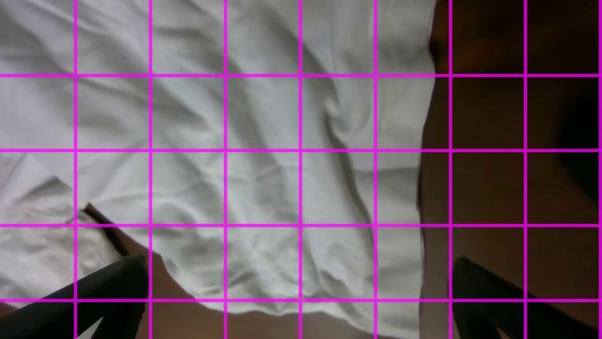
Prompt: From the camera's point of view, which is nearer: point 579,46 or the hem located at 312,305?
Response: Point 579,46

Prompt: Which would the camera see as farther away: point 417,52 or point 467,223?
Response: Point 467,223

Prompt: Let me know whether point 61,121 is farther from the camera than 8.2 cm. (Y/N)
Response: Y

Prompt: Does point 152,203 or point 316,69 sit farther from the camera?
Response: Point 152,203

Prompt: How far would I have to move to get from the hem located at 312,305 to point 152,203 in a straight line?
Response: Around 12.8 cm

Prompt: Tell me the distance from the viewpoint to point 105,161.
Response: Around 19.3 cm

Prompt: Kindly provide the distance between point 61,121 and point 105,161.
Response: Around 3.5 cm

